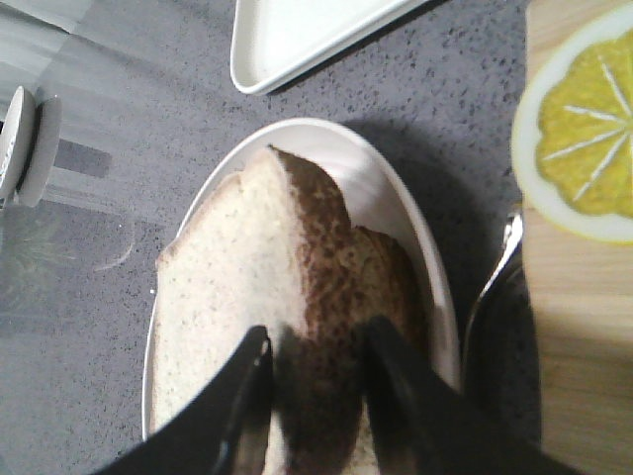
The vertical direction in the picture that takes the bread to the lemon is up.
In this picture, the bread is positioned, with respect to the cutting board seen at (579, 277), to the left.
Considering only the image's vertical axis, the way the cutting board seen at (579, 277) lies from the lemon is down.
